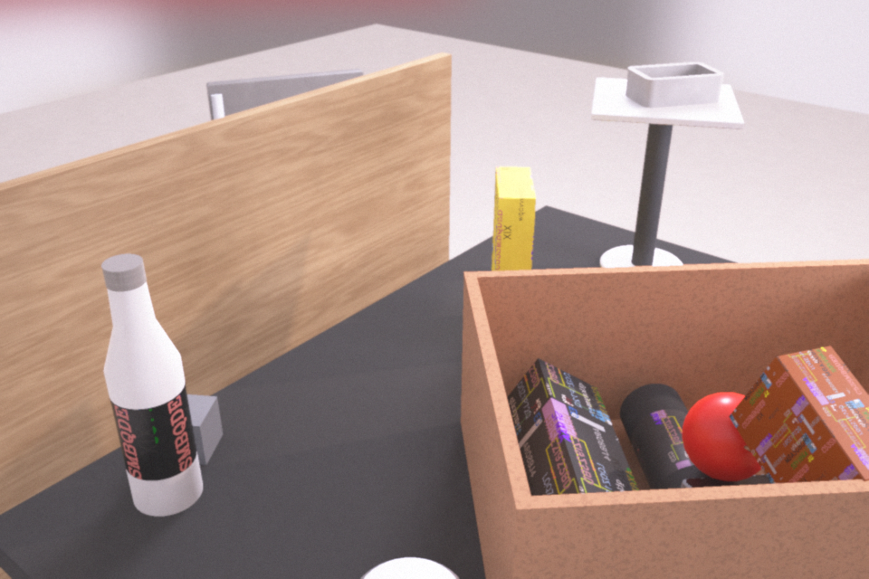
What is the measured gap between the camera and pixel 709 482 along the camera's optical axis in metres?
0.654

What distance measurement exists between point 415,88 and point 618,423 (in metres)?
0.673

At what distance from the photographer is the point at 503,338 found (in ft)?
2.572

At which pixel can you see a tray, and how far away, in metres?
[673,87], 0.979 metres

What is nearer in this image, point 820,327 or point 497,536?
point 497,536

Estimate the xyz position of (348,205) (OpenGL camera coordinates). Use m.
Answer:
(-0.128, 0.125, -1.260)

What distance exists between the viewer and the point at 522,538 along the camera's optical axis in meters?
0.509

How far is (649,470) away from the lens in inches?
28.41

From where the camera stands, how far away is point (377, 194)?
4.279ft

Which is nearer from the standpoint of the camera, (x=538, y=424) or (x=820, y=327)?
(x=538, y=424)

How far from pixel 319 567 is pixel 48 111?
477.3 cm

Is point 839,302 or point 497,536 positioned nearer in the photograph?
point 497,536

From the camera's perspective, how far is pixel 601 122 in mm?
4624

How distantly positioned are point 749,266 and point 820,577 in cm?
30.7

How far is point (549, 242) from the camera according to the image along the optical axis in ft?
3.934

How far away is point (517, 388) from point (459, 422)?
8.9 centimetres

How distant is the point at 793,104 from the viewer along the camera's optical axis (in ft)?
16.159

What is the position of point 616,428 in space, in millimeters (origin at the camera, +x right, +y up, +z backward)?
(180, -137, -828)

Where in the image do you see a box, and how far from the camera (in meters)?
[806,420], 0.557 meters
